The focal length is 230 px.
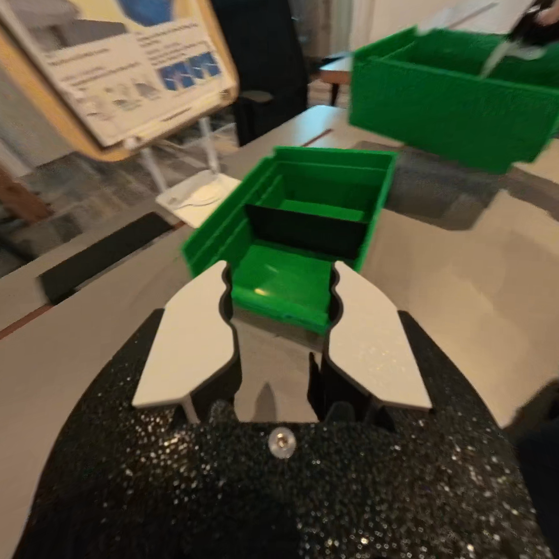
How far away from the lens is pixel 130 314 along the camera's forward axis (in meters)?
0.368

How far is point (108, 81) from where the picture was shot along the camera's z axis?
34.0 cm

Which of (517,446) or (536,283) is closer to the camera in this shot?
(517,446)

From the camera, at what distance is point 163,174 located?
2170mm

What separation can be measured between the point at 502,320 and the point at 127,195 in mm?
2442

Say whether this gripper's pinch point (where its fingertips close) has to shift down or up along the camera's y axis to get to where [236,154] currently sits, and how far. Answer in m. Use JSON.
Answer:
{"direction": "up", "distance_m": 0.352}

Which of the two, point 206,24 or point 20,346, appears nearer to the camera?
point 20,346

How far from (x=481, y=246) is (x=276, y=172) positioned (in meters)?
0.365

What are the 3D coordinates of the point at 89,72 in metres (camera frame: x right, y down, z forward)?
(-0.263, -0.287, 0.324)

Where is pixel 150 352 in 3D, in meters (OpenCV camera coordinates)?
(-0.040, 0.023, 0.074)

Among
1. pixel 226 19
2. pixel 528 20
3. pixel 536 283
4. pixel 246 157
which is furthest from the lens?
pixel 226 19

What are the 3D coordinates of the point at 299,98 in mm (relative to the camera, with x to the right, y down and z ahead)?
(105, -964, 1249)

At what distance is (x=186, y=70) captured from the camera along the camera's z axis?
410 millimetres

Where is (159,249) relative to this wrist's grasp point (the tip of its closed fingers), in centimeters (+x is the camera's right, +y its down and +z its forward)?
(-23.3, -4.9, 31.2)

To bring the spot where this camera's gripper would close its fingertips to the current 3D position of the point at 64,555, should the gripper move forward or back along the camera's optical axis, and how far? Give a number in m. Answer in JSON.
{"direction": "back", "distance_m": 0.108}

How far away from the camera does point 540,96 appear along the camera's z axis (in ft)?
0.852

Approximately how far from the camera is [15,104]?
2405 mm

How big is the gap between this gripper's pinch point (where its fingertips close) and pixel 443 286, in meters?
0.292

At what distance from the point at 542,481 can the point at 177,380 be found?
302 millimetres

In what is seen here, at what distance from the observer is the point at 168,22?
379 mm

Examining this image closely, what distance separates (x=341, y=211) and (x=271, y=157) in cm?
16.4

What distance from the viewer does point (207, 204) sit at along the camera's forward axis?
0.525 m

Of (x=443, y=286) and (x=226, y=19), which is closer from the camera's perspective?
(x=443, y=286)

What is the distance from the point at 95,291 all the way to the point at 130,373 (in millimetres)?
441

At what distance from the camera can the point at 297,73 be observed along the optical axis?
46.90 inches

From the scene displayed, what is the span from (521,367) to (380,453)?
321mm

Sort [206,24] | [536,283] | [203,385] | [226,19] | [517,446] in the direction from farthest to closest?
1. [226,19]
2. [206,24]
3. [536,283]
4. [517,446]
5. [203,385]
